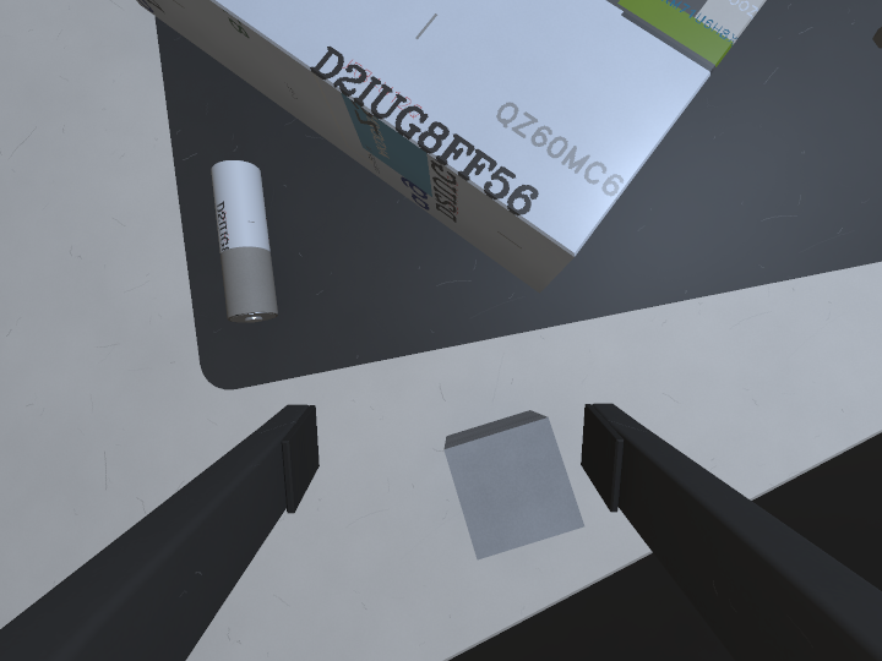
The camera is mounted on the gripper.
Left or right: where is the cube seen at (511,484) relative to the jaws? right
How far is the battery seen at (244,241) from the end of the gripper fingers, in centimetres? 12.3 centimetres
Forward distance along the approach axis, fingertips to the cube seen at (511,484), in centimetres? 0.8 centimetres
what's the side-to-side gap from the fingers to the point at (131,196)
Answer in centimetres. 15.5 centimetres left
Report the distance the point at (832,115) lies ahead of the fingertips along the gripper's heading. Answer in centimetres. 8.9 centimetres
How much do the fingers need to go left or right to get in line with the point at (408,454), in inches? 0.7 inches left
